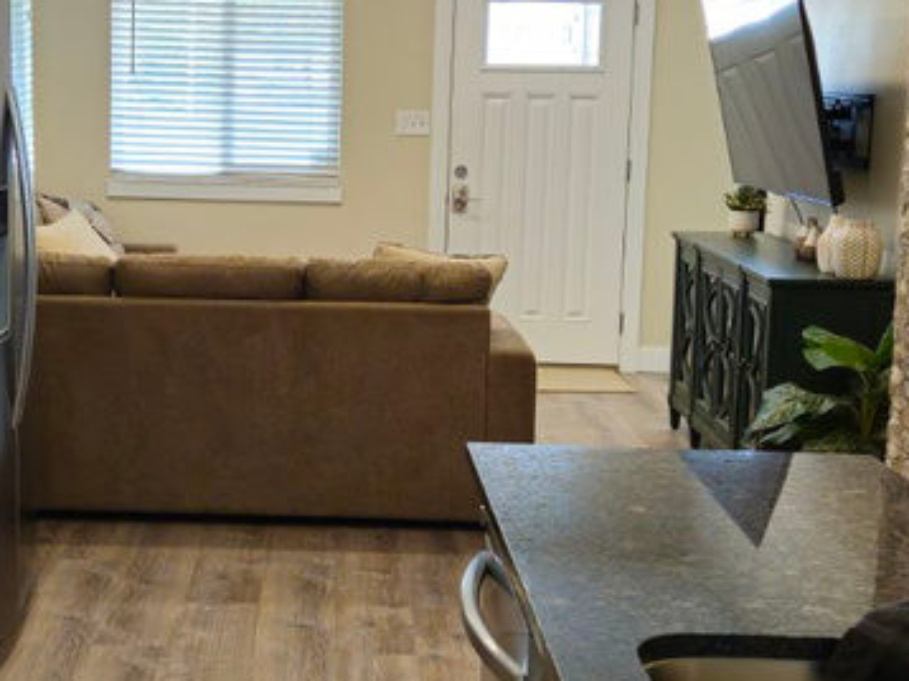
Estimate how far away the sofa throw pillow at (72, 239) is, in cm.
610.9
